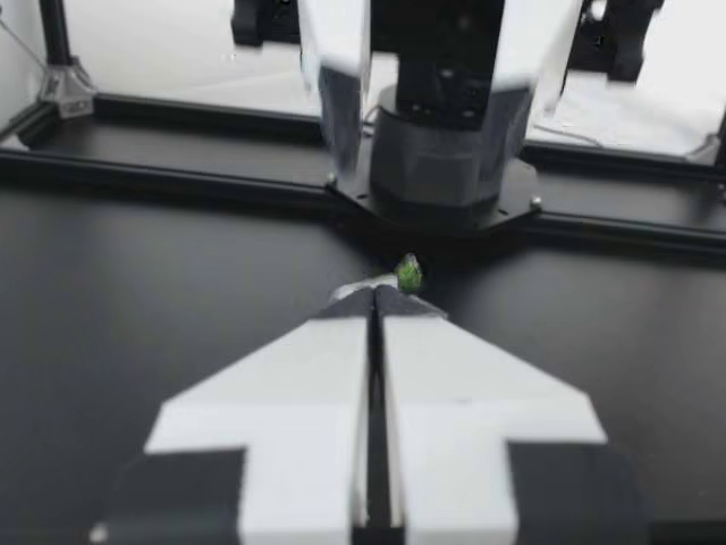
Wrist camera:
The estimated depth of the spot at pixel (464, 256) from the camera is 61.4 centimeters.
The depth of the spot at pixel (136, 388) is 45.6 centimeters.
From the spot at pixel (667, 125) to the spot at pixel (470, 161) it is 35.7 centimeters.
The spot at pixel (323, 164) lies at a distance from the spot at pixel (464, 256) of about 20.8 centimeters.
